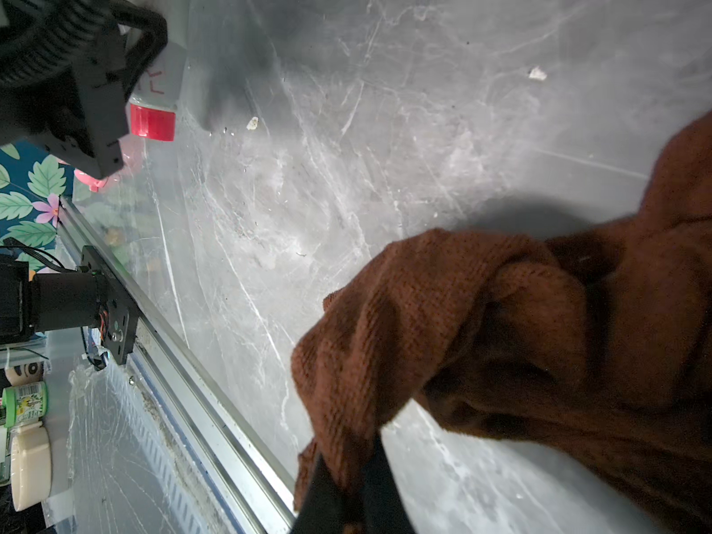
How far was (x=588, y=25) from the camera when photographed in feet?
0.350

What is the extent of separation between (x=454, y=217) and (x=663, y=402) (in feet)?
0.268

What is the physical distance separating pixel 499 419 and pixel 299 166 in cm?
15.8

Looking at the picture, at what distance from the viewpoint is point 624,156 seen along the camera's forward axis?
10.2 cm

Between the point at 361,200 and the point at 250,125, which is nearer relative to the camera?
the point at 361,200

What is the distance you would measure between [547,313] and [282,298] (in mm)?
147

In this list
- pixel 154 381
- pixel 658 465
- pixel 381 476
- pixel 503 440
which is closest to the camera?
pixel 381 476

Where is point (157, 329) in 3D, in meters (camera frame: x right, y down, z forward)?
(-0.208, 0.060, 0.301)

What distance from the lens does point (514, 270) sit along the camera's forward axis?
88 millimetres

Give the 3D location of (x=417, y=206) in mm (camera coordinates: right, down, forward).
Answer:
(28, -27, 142)

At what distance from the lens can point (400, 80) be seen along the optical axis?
146 mm

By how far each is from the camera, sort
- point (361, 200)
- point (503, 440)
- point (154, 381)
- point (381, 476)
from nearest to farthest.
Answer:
point (381, 476) < point (503, 440) < point (361, 200) < point (154, 381)

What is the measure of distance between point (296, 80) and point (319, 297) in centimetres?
12.8

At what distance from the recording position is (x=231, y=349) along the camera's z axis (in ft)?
0.745

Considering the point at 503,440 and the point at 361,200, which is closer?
the point at 503,440

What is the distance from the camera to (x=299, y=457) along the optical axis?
8.4 cm

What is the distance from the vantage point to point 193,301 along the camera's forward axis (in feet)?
0.853

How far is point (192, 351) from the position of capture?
26.1cm

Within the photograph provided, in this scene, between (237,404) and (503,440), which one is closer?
(503,440)

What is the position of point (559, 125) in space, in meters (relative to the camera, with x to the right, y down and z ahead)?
(0.073, -0.048, 0.112)

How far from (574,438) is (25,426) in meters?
1.056

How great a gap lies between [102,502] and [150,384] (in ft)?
0.798

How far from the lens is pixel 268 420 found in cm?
20.3
